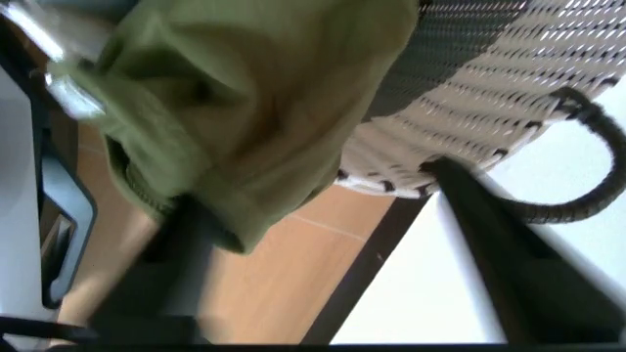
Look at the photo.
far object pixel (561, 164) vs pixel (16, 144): pixel (561, 164)
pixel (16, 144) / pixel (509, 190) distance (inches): 30
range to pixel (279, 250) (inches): 29
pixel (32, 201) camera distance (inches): 13
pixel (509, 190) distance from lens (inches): 26
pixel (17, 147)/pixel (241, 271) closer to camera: pixel (17, 147)
